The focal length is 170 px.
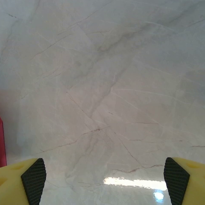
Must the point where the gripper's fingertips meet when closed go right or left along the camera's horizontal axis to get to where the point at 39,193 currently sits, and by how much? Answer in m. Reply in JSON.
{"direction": "left", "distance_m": 0.034}

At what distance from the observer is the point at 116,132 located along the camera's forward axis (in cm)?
17.1

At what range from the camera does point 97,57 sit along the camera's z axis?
0.174 meters

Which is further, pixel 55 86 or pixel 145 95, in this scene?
pixel 55 86

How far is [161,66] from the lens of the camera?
14.5 cm

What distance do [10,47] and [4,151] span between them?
0.164m

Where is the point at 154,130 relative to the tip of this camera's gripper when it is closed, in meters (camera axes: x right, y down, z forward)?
(0.047, -0.010, 0.060)

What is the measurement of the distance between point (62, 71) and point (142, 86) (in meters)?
0.096

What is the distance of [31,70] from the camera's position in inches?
8.75

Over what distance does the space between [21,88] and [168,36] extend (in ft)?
0.643

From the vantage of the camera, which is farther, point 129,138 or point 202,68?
point 129,138

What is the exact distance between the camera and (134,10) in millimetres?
152

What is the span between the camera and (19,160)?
254 millimetres

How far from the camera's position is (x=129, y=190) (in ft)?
0.559

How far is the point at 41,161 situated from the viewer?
0.299ft

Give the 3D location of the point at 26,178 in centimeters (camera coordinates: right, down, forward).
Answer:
(-3.4, 3.4, 7.4)

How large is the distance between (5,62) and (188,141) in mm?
259

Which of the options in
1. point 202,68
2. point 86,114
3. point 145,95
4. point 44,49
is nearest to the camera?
point 202,68

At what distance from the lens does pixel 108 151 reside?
178 millimetres

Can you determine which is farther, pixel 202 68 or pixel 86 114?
pixel 86 114

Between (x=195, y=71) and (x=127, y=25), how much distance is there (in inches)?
2.88

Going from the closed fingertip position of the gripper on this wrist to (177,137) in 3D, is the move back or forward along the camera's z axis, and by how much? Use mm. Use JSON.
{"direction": "forward", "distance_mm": 52}

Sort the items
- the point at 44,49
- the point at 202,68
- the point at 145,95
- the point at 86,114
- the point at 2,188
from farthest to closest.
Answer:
the point at 44,49
the point at 86,114
the point at 145,95
the point at 202,68
the point at 2,188

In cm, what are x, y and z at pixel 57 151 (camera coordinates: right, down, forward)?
(-5.7, 6.2, 21.3)

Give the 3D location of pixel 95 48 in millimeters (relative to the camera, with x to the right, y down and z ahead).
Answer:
(-7, -56, 174)

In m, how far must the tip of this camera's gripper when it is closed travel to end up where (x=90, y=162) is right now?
0.104

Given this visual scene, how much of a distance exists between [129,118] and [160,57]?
6.2cm
